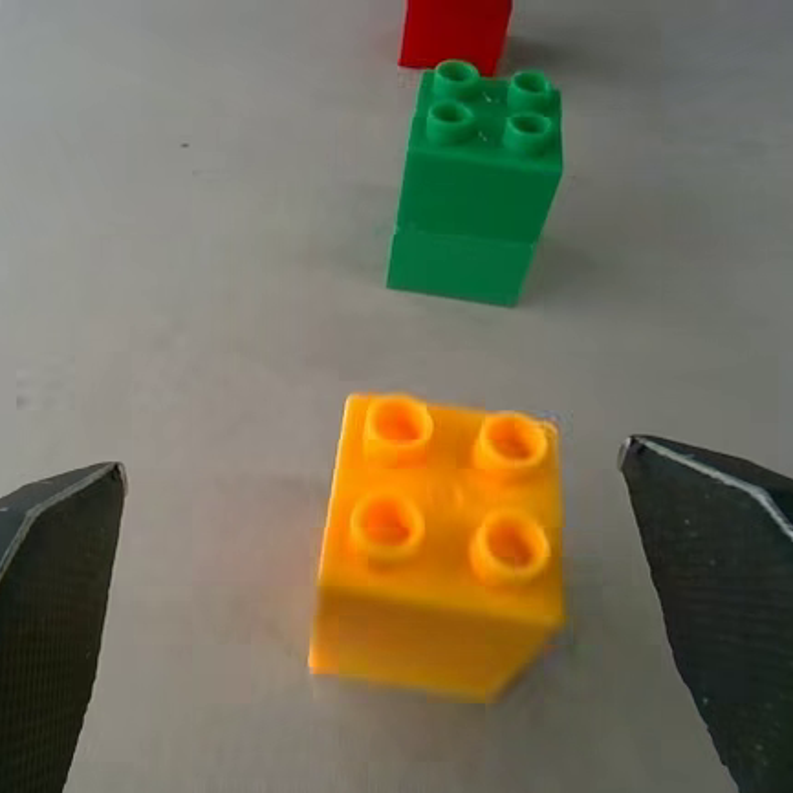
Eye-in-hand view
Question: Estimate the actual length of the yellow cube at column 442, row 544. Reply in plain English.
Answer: Lengthwise, the yellow cube at column 442, row 544 comes in at around 4.5 cm.

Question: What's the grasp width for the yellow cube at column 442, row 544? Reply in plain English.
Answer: The breadth of the yellow cube at column 442, row 544 is about 3.2 cm.

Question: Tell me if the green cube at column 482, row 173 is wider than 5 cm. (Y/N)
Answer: N

